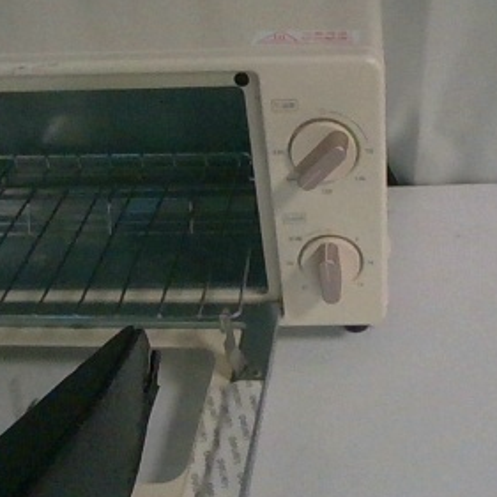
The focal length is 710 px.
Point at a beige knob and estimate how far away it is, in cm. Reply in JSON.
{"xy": [324, 149], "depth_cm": 35.5}
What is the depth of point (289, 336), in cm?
45.1
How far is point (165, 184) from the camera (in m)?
0.521
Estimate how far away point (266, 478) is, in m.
0.365
